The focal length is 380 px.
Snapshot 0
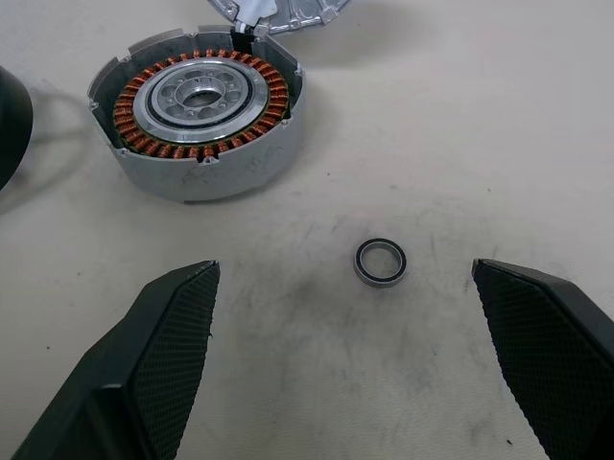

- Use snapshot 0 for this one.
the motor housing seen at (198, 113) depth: 0.15 m
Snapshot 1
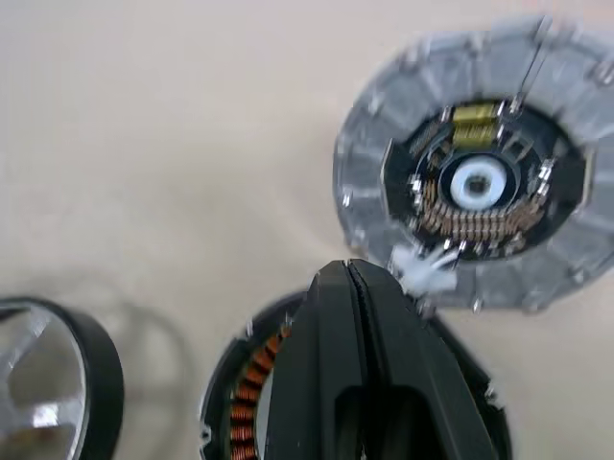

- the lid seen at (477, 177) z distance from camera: 0.11 m
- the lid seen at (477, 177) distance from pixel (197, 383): 0.12 m
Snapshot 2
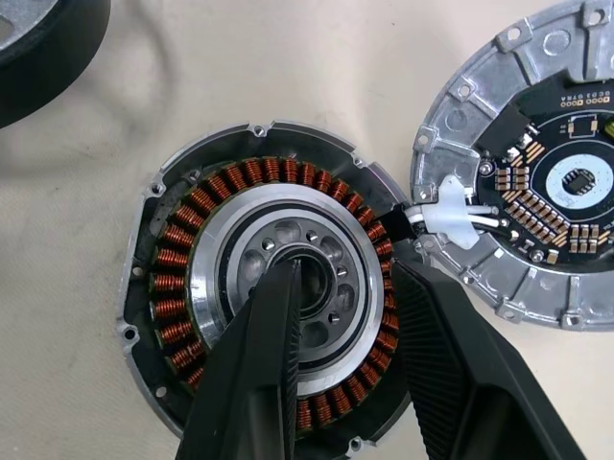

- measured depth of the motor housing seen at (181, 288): 0.09 m
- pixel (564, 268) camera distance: 0.11 m
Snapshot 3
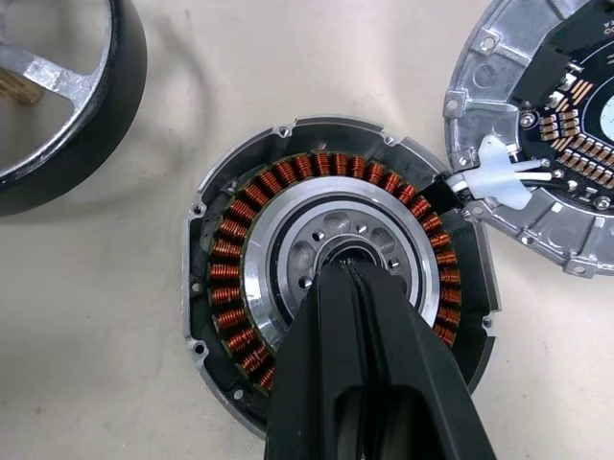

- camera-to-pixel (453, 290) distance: 0.11 m
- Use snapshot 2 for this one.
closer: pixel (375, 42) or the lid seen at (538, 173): The lid seen at (538, 173)
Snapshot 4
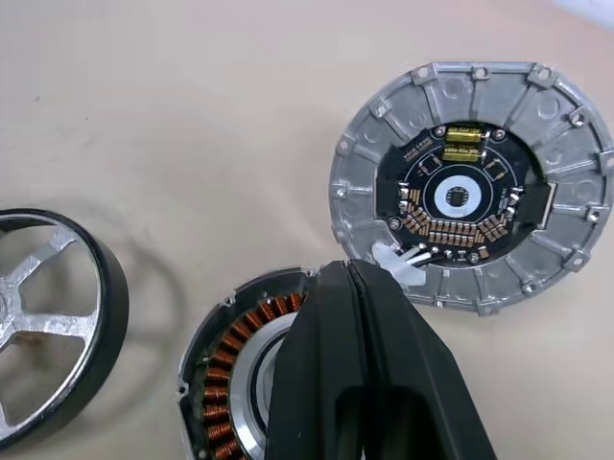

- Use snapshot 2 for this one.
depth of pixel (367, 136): 0.15 m
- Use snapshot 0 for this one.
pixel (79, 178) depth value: 0.16 m
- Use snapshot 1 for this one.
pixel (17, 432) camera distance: 0.11 m
